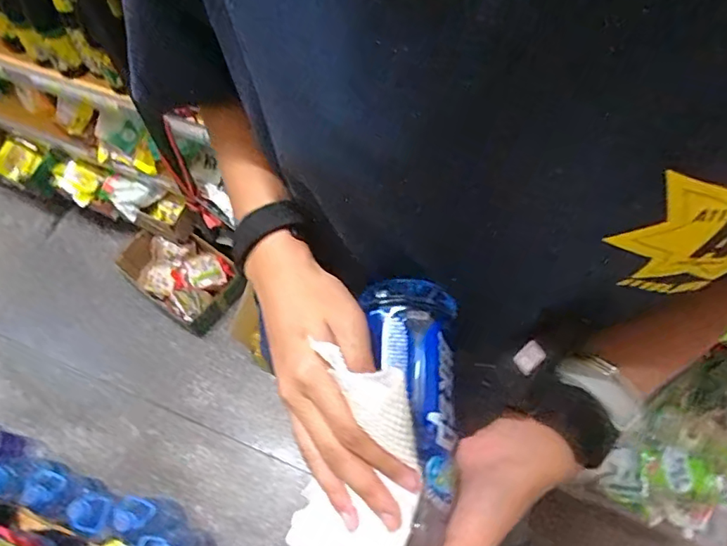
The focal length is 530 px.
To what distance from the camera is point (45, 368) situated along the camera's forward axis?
1.388m

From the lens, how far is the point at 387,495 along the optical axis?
290 mm

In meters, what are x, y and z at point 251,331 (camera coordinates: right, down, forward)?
(-0.260, 0.136, 1.223)

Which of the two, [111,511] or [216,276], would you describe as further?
[216,276]

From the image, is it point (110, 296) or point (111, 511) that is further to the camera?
point (110, 296)

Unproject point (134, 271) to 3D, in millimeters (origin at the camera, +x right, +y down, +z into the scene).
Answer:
(-620, -3, 1428)

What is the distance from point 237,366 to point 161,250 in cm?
38.1

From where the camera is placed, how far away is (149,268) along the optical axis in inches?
56.30

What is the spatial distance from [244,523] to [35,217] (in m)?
1.100

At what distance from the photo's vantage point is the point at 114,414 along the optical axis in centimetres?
134.5

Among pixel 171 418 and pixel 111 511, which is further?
pixel 171 418

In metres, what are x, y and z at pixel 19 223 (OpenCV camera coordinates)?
(-1.032, -0.149, 1.582)

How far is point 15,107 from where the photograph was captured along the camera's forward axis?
1415 millimetres

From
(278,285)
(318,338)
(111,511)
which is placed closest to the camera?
(318,338)

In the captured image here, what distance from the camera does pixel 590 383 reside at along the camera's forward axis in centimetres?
34.8

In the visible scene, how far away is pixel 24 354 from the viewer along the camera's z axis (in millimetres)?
1399

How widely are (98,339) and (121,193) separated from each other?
408mm

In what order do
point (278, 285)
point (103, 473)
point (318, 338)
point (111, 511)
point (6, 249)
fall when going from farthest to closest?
1. point (6, 249)
2. point (103, 473)
3. point (111, 511)
4. point (278, 285)
5. point (318, 338)

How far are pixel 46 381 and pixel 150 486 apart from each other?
402 mm

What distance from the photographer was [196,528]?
1.195m

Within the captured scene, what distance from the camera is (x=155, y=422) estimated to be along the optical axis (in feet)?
4.409

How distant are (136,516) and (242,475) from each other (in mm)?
286

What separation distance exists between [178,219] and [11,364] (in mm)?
579
